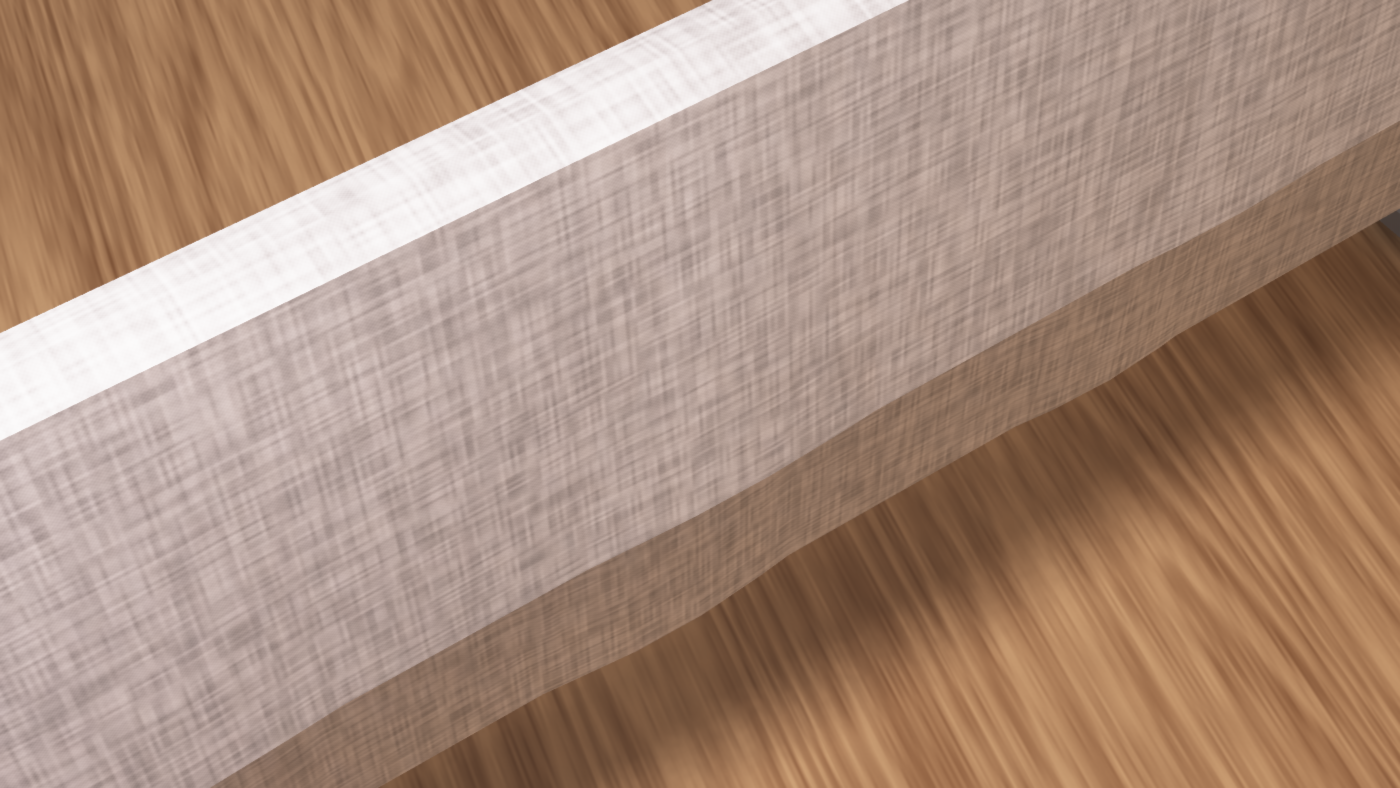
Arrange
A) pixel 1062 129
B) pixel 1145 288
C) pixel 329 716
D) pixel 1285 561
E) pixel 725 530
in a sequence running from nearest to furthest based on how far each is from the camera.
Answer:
pixel 1062 129, pixel 329 716, pixel 725 530, pixel 1145 288, pixel 1285 561

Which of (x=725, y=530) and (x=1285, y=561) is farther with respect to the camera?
(x=1285, y=561)

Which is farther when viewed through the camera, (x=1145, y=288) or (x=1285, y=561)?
(x=1285, y=561)

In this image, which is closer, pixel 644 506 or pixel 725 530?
pixel 644 506

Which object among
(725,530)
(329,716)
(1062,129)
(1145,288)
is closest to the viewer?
(1062,129)

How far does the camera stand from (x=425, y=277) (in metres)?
0.325

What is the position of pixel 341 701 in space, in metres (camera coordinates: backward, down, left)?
(-0.383, 0.053, 0.062)

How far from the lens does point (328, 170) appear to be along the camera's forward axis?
678 millimetres

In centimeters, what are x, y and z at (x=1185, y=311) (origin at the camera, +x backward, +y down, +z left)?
(-53.0, -2.0, -11.5)

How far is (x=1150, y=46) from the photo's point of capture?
0.395 meters

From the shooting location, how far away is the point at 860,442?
482 mm

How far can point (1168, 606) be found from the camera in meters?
0.576

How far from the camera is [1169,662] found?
566mm

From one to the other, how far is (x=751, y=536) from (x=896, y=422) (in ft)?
0.132

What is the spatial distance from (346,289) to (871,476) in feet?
0.664

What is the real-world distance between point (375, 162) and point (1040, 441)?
0.319 m

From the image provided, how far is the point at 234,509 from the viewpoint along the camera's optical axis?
1.095ft

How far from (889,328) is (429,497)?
95mm

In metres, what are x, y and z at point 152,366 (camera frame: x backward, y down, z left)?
(-0.305, -0.004, 0.075)

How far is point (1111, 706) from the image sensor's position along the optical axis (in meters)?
0.558

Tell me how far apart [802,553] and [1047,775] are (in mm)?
88

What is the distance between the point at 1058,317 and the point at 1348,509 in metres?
0.146

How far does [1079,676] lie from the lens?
0.563m
